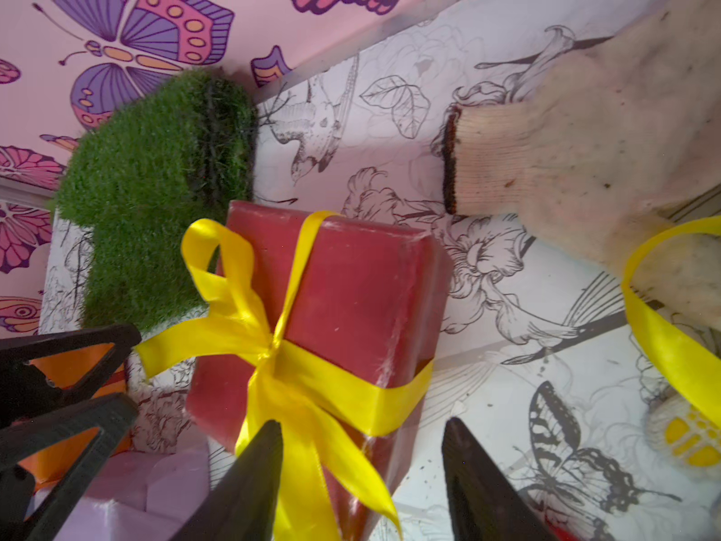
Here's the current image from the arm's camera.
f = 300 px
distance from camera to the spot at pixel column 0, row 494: 15.0 centimetres
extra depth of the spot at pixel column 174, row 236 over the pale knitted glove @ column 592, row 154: 17.8 centimetres
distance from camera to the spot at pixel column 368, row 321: 13.6 centimetres
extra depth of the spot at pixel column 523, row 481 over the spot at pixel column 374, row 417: 3.7 centimetres
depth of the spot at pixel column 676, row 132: 14.4 centimetres
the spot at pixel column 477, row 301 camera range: 18.9 centimetres
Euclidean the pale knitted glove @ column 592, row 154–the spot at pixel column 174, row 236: 37.5 centimetres
